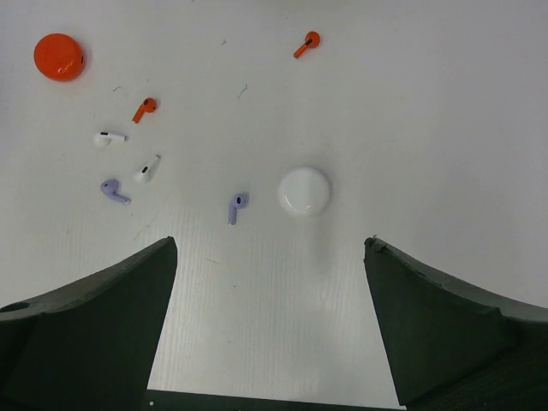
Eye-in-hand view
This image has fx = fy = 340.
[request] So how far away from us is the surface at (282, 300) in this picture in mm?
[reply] Roughly 329 mm from the viewpoint.
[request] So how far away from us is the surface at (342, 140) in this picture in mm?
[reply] Roughly 339 mm from the viewpoint.
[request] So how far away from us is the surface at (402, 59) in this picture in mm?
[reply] Roughly 343 mm from the viewpoint.
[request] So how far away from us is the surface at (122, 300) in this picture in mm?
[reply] Roughly 97 mm from the viewpoint.
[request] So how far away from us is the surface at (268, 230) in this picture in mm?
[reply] Roughly 335 mm from the viewpoint.
